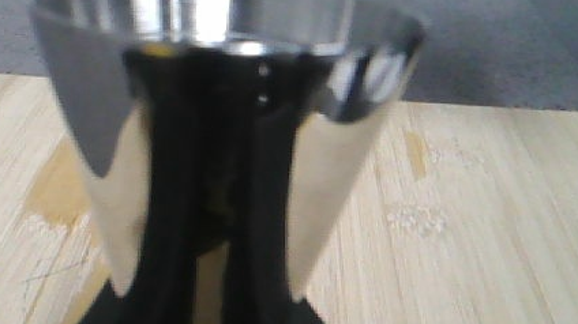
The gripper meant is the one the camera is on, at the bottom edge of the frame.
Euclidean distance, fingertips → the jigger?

The jigger is 68 millimeters away.

